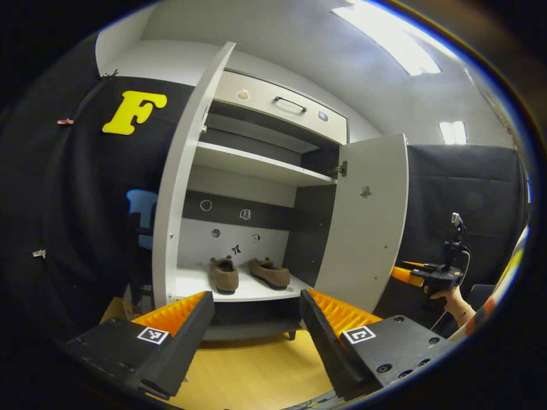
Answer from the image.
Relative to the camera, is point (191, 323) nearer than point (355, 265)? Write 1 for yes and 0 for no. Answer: 1
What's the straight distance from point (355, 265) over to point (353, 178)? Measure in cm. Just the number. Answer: 31.2
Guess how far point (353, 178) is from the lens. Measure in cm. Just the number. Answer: 55.8
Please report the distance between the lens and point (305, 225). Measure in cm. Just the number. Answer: 76.5
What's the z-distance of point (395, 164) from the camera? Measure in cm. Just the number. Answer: 41.6
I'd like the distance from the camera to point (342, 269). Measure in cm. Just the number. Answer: 51.7
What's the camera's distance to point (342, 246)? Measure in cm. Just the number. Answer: 54.4
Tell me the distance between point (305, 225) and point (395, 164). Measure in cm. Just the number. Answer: 46.3
